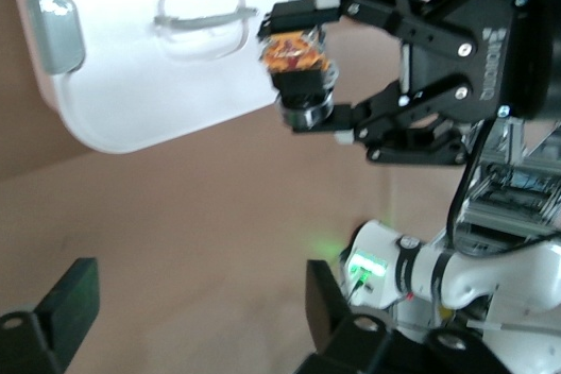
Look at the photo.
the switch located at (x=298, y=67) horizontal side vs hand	Right.
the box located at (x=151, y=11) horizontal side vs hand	Left.
